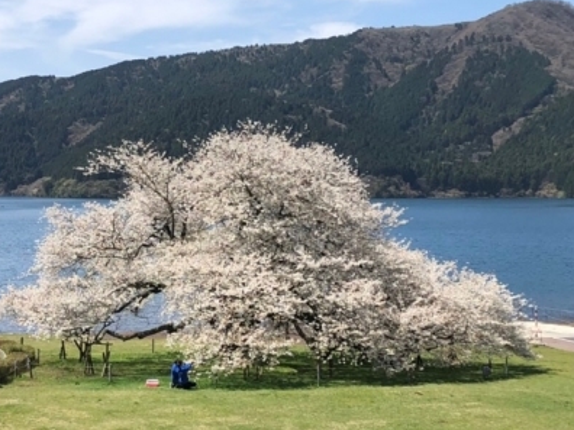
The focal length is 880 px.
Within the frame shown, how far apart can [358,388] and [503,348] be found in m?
9.78

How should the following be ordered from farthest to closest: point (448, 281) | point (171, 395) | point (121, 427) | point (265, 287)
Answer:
point (448, 281) → point (265, 287) → point (171, 395) → point (121, 427)

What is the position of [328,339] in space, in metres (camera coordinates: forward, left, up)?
(36.63, -1.71, -5.19)

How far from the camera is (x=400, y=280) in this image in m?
40.5

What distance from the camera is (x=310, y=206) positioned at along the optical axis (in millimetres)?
39692

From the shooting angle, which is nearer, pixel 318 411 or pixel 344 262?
pixel 318 411

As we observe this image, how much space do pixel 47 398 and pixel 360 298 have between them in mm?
13389

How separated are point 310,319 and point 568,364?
1288 cm

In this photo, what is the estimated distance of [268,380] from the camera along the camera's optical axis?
35876 mm

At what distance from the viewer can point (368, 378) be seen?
3726 centimetres

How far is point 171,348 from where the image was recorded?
149 feet

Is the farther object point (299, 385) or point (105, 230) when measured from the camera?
point (105, 230)

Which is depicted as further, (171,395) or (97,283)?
(97,283)

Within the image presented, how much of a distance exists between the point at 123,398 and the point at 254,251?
10787 mm

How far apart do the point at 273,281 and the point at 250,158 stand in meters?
6.03

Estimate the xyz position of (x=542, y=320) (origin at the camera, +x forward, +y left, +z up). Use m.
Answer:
(70.24, -20.14, -8.36)

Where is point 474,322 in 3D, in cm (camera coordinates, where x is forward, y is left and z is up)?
(3844, -811, -465)

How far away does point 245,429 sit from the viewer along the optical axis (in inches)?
967

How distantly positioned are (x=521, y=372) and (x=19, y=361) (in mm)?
21443

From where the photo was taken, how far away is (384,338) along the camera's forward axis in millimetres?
37400

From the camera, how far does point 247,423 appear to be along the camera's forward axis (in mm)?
25399

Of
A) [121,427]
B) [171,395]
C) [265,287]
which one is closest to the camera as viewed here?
[121,427]

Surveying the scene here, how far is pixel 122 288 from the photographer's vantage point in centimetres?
3985
